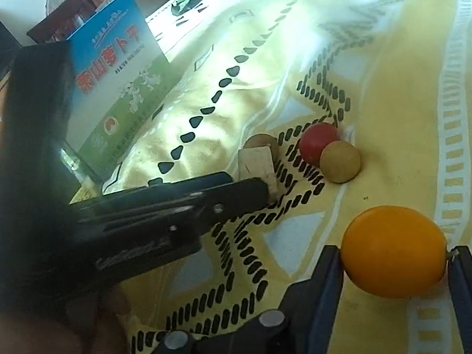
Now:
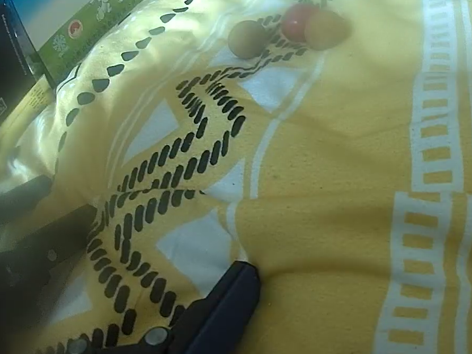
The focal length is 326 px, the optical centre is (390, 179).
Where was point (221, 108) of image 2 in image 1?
[247, 269]
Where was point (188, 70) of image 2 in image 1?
hidden
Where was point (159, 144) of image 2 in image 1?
[198, 291]
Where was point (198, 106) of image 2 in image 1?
[228, 256]
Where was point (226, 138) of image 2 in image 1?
[252, 299]
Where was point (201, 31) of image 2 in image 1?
[228, 142]
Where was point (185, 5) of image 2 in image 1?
[212, 104]
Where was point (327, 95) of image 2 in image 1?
hidden
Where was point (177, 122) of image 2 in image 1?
[211, 270]
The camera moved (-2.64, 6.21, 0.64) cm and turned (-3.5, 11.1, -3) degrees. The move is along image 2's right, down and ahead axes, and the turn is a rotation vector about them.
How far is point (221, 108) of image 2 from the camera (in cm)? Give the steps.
In image 1: (247, 269)
Lens distortion: too large to triangulate
Depth by eye ≈ 12.7 cm
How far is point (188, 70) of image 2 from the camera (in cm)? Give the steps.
In image 1: hidden, so can't triangulate
Depth by eye ≈ 16.8 cm
